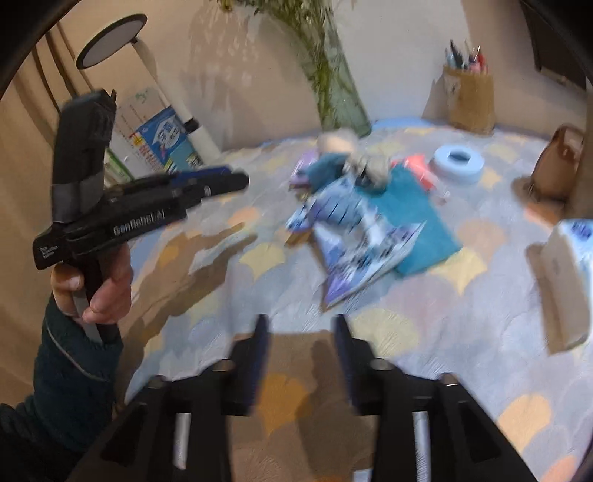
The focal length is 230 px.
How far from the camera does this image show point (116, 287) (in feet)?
0.468

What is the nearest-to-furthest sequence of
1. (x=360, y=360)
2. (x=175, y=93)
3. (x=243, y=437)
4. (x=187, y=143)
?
(x=360, y=360) < (x=243, y=437) < (x=175, y=93) < (x=187, y=143)

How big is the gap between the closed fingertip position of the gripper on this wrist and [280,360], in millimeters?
63

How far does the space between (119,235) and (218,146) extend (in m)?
0.475

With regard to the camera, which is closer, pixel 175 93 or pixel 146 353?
pixel 146 353

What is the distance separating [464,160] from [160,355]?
1.423ft

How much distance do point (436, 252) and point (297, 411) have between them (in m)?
0.165

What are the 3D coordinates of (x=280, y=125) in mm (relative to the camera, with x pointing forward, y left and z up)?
(447, 42, 307)

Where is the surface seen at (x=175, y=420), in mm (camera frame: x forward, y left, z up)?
(55, 42, -54)

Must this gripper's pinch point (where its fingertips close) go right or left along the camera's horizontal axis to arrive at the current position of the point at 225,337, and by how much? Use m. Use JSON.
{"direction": "left", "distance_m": 0.072}

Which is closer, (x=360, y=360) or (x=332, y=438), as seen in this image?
(x=360, y=360)

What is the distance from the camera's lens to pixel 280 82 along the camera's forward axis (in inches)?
14.09

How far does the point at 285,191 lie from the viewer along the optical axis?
30.8cm

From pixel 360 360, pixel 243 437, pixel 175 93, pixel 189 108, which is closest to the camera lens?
pixel 360 360

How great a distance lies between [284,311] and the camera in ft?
0.652

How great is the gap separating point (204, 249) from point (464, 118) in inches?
18.16

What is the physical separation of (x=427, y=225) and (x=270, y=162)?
0.301 m

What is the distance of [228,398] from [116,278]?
149 millimetres

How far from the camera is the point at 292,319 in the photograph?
0.629ft

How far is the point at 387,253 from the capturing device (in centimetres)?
15.2

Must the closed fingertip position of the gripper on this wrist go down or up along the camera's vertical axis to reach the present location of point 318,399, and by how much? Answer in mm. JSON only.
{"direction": "down", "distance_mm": 63}

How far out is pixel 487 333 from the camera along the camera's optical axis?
120 millimetres

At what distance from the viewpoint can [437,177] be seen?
22.5 cm

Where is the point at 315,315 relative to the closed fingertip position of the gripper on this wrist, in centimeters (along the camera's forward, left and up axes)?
(5.7, -1.3, -0.8)

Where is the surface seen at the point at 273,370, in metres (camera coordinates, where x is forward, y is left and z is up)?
(0.169, 0.020, -0.087)

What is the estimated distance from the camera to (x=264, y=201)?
1.031 ft

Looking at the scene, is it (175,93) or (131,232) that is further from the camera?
(175,93)
